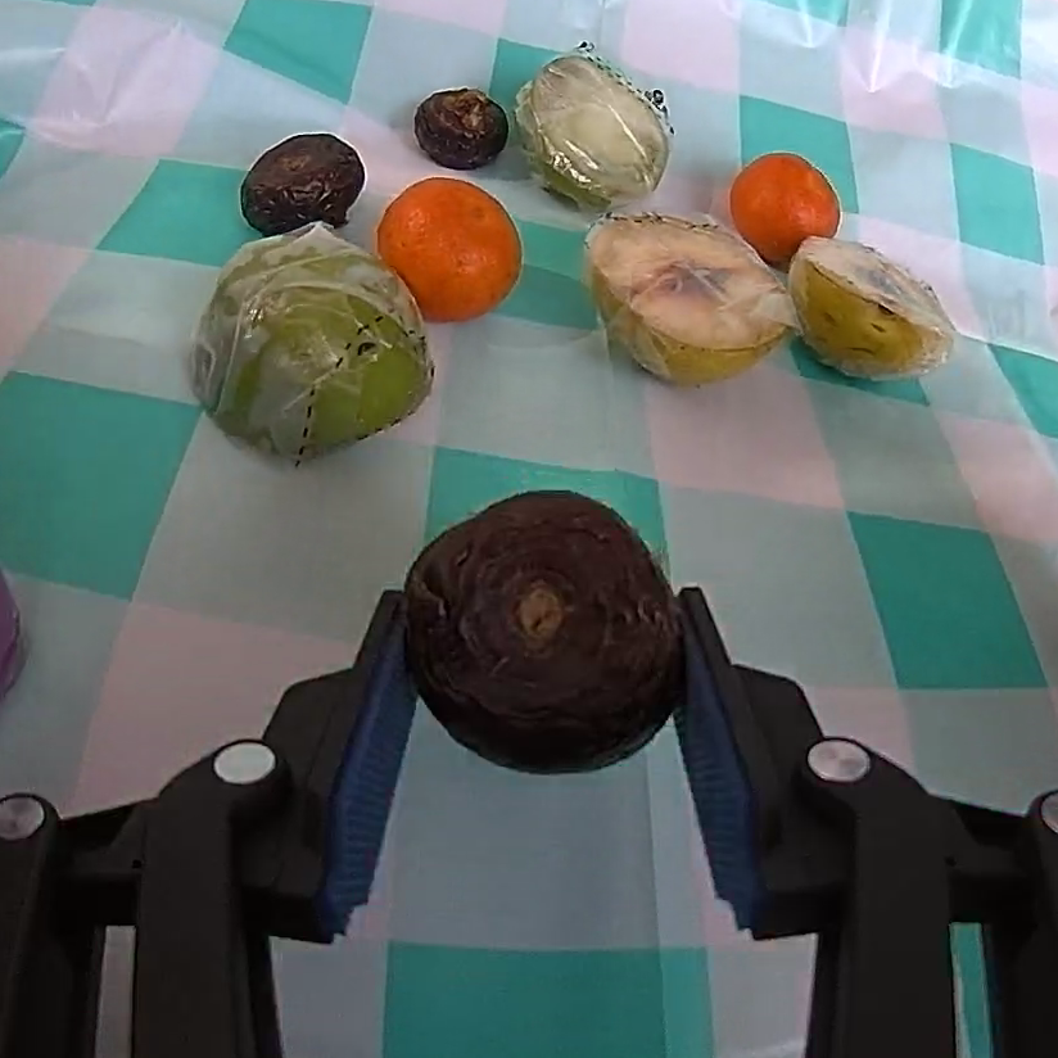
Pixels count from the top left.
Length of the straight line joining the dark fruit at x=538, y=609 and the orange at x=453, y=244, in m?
0.124m
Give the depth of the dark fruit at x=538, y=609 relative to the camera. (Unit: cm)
10.7cm
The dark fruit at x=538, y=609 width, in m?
0.038m
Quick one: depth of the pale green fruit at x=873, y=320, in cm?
23.0cm
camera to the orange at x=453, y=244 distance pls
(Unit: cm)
20.5cm
